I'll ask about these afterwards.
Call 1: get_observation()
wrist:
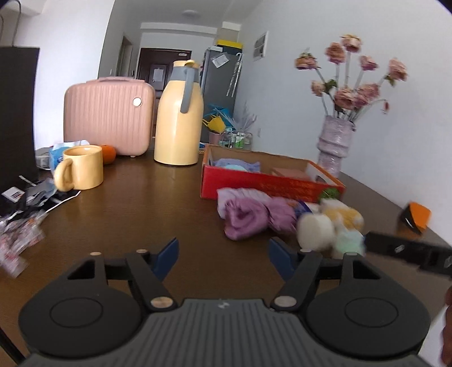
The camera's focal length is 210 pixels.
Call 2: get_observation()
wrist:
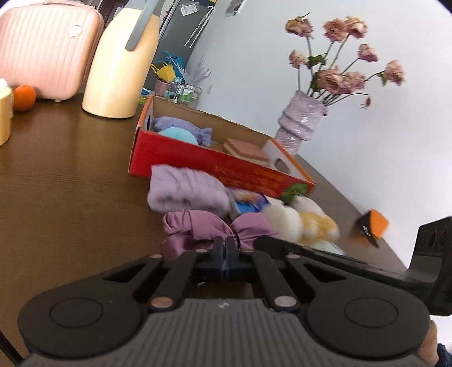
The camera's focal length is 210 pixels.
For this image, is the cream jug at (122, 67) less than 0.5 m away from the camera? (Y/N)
Y
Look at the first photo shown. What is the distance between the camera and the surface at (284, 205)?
0.344 m
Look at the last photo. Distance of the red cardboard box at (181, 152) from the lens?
0.273 m
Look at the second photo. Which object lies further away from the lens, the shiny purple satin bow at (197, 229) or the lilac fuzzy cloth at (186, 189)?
the lilac fuzzy cloth
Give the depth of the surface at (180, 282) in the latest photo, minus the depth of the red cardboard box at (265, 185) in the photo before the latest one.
-0.357 m
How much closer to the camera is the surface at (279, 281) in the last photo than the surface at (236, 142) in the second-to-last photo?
2.138 m
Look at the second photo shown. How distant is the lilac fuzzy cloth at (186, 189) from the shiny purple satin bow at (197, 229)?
0.093 m
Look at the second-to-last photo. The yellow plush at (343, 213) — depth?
0.337 m
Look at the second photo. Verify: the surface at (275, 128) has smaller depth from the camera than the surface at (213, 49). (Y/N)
Y
